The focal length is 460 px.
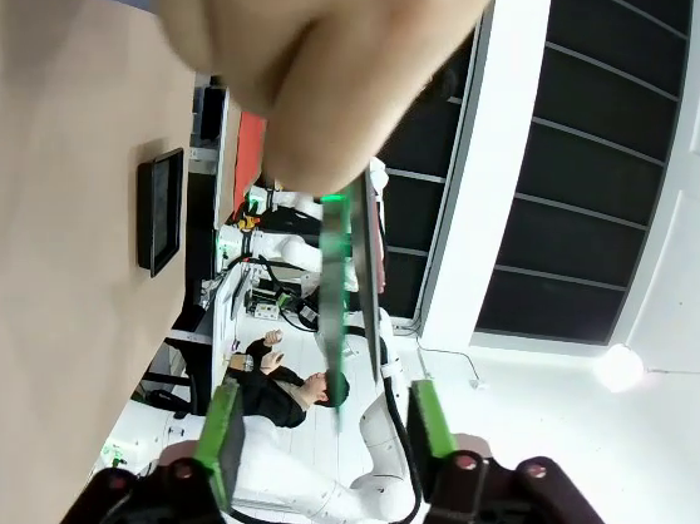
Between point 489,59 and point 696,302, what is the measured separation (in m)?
3.625

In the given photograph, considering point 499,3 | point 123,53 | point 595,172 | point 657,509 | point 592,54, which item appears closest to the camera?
point 123,53

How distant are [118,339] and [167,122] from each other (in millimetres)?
358

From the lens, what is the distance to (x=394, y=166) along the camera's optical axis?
4.887 meters

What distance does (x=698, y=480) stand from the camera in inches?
135.80

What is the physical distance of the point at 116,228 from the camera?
557mm

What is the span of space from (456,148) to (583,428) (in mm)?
3368

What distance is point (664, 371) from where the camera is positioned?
4.574m

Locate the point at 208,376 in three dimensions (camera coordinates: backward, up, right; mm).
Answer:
(-2342, -624, -767)

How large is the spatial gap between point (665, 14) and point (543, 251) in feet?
11.487

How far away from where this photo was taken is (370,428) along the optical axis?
3.306ft

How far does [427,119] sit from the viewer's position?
4.666 metres

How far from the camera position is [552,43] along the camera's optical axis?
4.260m

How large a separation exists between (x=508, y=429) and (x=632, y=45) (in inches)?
181.30

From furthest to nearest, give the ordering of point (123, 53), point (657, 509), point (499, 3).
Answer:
point (499, 3) → point (657, 509) → point (123, 53)

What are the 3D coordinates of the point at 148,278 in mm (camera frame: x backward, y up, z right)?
(-717, -27, -340)

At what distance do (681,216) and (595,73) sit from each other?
204.8 centimetres

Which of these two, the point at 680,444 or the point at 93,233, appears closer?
the point at 93,233

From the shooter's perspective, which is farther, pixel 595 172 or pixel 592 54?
pixel 595 172

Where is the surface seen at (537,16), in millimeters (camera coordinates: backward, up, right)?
(-3990, 2559, 1971)

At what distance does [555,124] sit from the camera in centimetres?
464.9

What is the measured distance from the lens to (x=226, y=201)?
6.188 feet

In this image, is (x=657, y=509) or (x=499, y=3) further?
(x=499, y=3)
